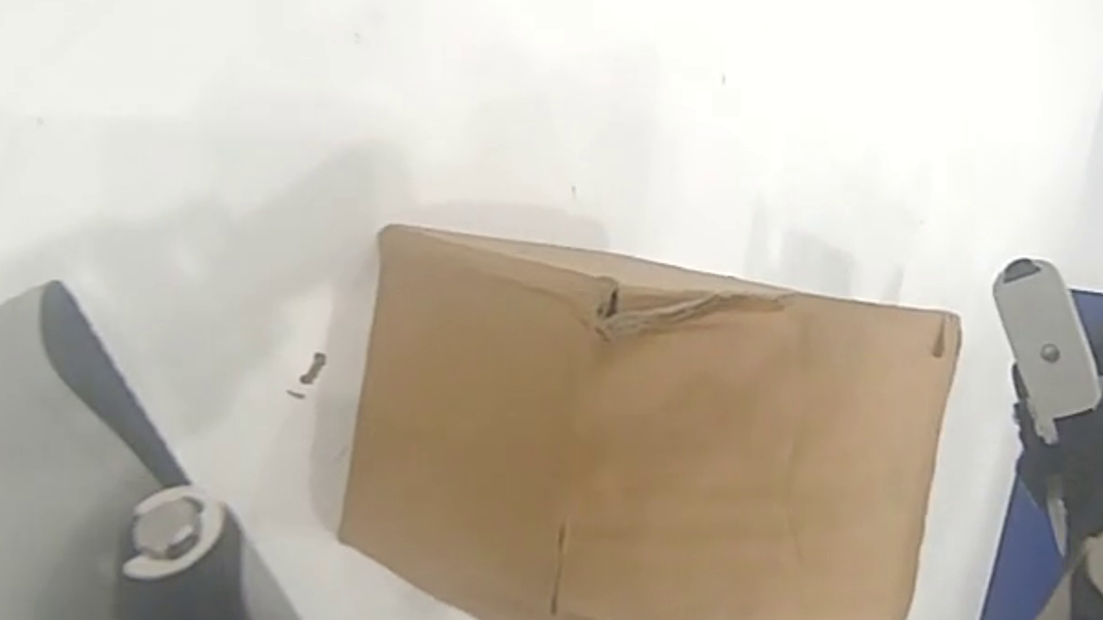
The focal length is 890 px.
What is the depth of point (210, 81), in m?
0.180
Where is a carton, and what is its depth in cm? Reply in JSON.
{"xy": [636, 482], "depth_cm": 16.4}
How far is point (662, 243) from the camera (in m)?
0.293
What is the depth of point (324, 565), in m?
0.216
